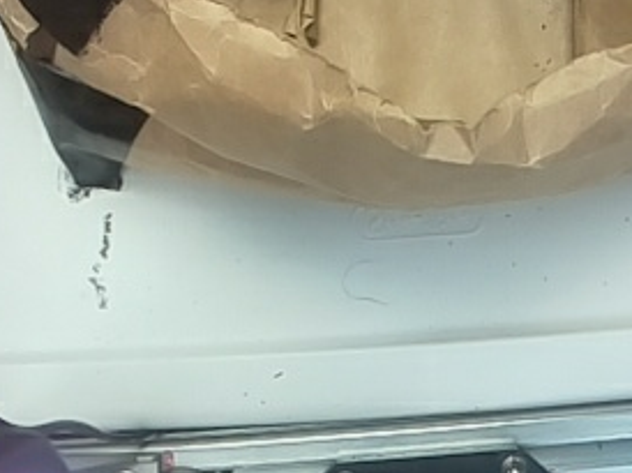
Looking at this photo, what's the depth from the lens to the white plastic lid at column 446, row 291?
Roughly 290 mm.

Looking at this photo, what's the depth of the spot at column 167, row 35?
Roughly 170 mm.

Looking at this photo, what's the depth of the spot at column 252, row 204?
Roughly 296 mm.

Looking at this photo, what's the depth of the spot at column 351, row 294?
Roughly 292 mm.

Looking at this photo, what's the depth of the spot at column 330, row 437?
Roughly 289 mm.

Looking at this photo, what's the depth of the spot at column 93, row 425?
Roughly 295 mm.

